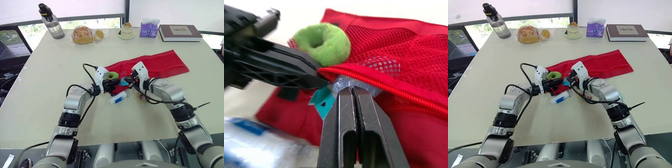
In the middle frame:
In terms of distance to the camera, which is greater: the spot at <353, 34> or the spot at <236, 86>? spot at <353, 34>
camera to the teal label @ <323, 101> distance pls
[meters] 0.115
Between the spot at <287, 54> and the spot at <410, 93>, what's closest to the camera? spot at <410, 93>
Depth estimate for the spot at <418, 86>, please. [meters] 0.100
